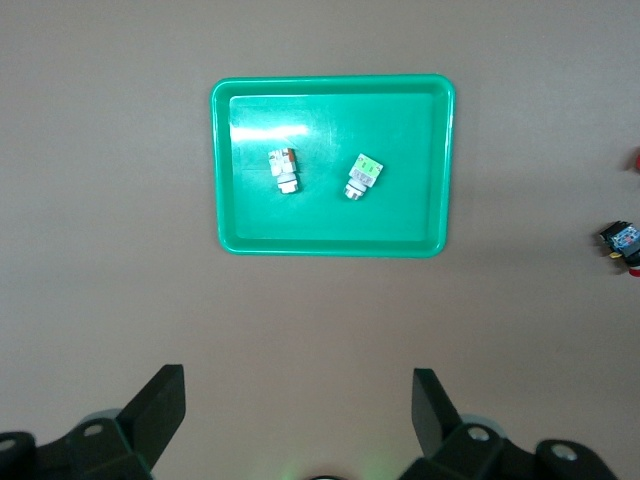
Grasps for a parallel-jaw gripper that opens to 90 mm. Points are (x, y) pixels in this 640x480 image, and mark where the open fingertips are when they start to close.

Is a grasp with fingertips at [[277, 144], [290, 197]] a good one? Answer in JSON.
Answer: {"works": true}

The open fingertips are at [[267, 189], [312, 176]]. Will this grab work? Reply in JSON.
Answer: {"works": true}

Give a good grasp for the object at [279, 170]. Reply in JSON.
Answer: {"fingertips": [[270, 174], [304, 166]]}

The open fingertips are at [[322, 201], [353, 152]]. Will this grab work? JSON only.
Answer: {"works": false, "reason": "slips"}

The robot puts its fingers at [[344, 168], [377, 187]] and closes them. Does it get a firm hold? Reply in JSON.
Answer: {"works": true}

